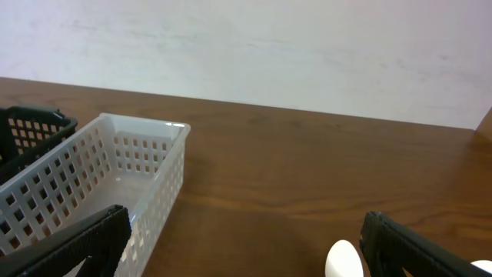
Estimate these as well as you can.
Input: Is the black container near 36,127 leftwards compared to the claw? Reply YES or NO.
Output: YES
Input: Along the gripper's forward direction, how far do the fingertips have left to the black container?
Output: 227 millimetres
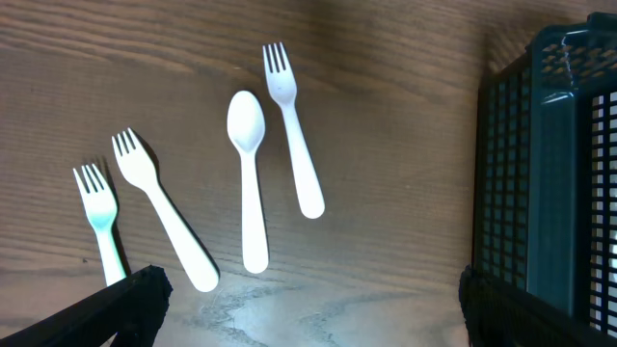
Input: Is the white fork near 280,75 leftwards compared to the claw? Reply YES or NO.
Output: YES
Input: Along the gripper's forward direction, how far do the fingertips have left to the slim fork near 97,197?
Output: 160 millimetres
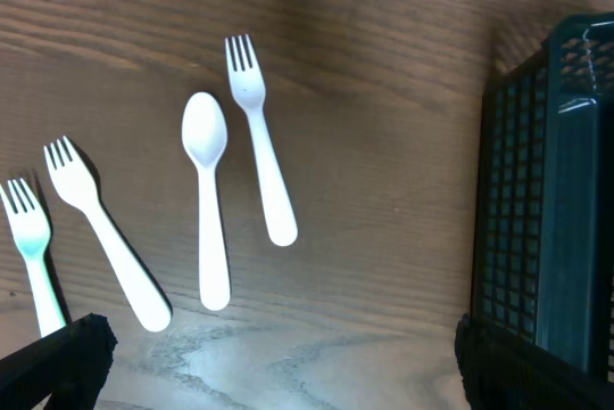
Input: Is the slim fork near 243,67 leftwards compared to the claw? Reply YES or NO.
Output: YES
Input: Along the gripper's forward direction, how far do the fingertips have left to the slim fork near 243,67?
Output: 228 millimetres
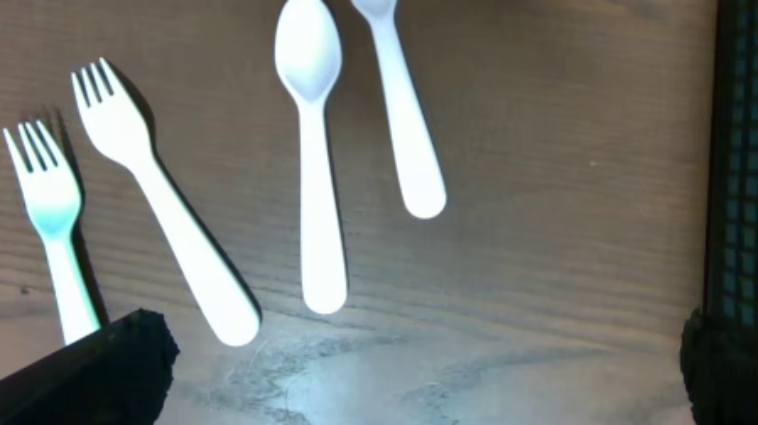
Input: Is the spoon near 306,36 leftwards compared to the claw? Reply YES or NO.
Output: YES
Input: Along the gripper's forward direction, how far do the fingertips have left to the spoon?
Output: 202 millimetres
